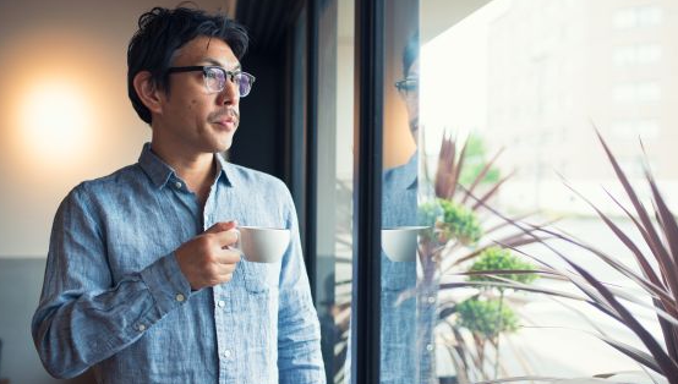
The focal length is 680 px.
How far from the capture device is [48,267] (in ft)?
3.54

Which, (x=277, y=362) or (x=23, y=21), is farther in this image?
(x=23, y=21)

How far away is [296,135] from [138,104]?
6.55 feet

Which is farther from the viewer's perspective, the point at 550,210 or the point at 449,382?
the point at 449,382

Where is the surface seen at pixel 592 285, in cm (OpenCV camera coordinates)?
(21, 8, 55)

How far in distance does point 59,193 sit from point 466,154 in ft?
12.3

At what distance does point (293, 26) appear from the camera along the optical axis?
125 inches

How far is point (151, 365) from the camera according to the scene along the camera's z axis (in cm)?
106

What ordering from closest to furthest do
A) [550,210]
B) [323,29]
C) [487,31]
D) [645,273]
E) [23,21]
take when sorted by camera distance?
[645,273]
[550,210]
[487,31]
[323,29]
[23,21]

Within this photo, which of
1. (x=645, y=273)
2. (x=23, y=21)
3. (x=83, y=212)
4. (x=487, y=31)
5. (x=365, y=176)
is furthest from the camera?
(x=23, y=21)

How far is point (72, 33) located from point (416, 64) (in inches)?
141

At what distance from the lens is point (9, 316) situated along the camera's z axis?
13.2 ft

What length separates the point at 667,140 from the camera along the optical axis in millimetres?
471

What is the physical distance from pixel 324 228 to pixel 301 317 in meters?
1.09

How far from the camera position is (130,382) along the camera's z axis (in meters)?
1.06

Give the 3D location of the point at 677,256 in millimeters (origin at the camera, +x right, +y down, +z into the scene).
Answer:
(224, 43, 450)

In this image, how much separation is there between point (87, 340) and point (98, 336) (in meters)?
0.02

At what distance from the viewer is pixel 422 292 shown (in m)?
1.05

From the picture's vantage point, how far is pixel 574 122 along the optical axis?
0.61 meters

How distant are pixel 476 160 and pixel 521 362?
25 centimetres

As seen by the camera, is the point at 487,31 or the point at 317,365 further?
the point at 317,365

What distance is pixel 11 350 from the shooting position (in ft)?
13.2

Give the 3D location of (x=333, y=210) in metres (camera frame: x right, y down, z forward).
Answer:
(-0.02, 0.06, 2.04)
